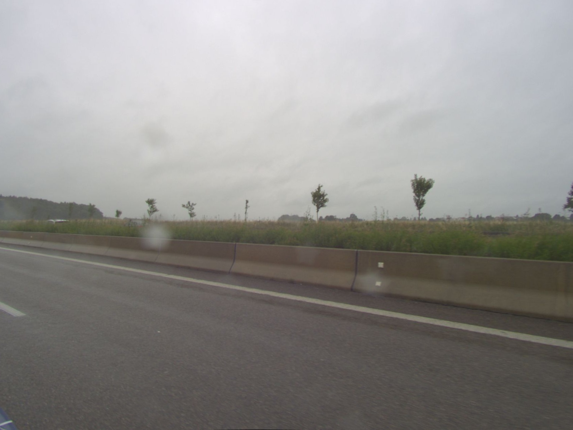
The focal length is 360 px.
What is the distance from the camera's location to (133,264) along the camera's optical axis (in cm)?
1151

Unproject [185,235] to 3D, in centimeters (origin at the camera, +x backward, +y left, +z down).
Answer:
(-1137, 327, 66)

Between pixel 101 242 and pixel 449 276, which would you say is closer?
pixel 449 276

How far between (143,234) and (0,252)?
9386mm

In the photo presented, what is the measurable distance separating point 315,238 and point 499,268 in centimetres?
389

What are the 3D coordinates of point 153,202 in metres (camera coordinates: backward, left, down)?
(-54.89, 20.99, -1.85)

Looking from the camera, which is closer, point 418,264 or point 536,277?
point 536,277

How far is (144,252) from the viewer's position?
12018mm

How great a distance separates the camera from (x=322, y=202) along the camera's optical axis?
36.8 meters

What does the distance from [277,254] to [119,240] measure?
761 centimetres

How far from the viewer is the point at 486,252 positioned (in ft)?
21.8

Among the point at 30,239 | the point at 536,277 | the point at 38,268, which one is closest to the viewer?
the point at 536,277

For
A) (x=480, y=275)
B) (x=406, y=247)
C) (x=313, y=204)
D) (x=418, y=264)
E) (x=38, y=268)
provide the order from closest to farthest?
(x=480, y=275) < (x=418, y=264) < (x=406, y=247) < (x=38, y=268) < (x=313, y=204)

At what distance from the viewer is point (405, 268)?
677 centimetres

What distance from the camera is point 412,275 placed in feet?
21.8

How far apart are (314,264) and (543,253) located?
4.02 meters

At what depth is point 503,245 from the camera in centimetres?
671

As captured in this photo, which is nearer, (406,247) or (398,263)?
(398,263)

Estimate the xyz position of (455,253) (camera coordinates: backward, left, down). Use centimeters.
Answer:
(-669, -303, 67)

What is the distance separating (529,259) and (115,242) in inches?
503

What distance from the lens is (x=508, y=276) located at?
19.1ft

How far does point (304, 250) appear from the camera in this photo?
8.15 metres

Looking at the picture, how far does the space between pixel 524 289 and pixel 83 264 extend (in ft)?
38.7
